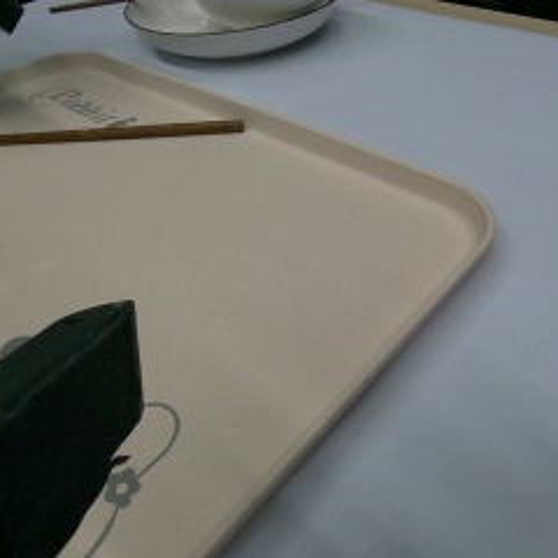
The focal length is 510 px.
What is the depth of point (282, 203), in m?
0.253
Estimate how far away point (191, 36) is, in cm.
36.0
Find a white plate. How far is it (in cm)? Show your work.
Location: (210, 38)
Edge pixels: (136, 29), (317, 29)
Apparent span = 317 - 136 = 181 px
Actual span: about 13.6 cm
Depth = focal length * actual span / apparent span = 510 * 13.6 / 181 = 38.3 cm
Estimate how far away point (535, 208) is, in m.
0.239
